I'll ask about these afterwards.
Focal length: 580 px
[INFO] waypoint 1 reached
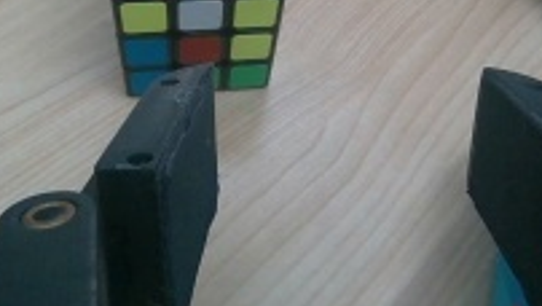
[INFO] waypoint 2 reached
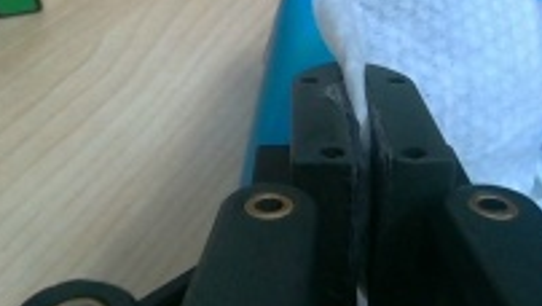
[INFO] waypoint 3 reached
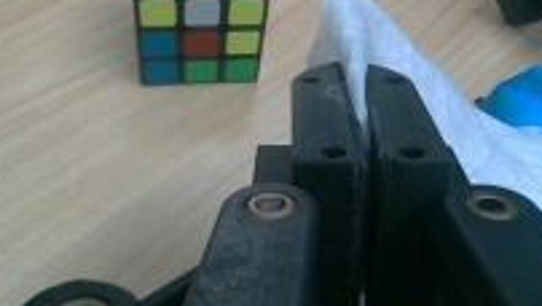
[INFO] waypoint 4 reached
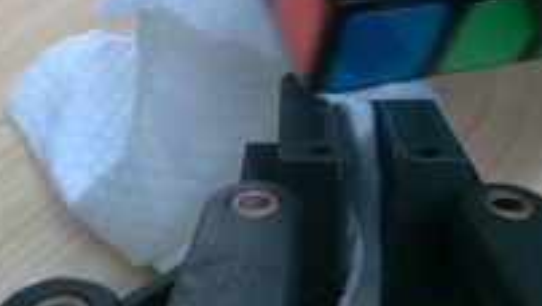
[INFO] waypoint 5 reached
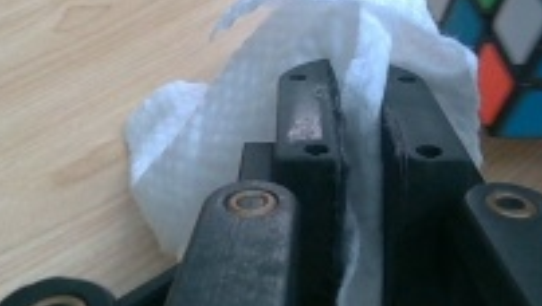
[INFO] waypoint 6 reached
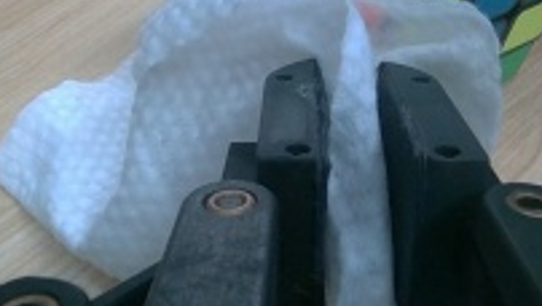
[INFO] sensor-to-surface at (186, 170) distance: 0.105 metres.
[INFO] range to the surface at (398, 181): 0.078 metres.
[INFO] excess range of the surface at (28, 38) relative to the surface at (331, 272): 0.090 metres.
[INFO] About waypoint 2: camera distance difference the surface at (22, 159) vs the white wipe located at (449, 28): 0.091 metres.
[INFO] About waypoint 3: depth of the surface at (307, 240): 0.067 metres.
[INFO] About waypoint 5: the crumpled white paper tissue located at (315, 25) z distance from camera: 0.093 metres.
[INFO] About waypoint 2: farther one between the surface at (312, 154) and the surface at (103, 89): The surface at (103, 89).
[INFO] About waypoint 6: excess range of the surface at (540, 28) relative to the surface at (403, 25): 0.053 metres.
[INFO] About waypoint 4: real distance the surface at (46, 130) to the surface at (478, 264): 0.101 metres.
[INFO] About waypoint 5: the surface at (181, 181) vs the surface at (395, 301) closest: The surface at (395, 301).
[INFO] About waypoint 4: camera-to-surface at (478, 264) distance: 0.064 metres.
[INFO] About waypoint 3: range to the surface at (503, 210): 0.072 metres.
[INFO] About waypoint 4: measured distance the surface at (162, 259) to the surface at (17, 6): 0.097 metres.
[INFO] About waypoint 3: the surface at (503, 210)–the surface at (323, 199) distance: 0.023 metres.
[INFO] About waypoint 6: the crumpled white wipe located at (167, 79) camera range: 0.105 metres.
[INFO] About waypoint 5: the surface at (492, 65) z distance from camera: 0.130 metres.
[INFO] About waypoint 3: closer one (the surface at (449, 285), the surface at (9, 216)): The surface at (449, 285).
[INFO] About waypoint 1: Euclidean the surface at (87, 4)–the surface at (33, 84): 0.044 metres.
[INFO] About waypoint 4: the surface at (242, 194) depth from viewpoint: 0.072 metres.
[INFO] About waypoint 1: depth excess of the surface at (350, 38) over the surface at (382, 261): 0.046 metres.
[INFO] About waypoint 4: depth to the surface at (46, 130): 0.132 metres.
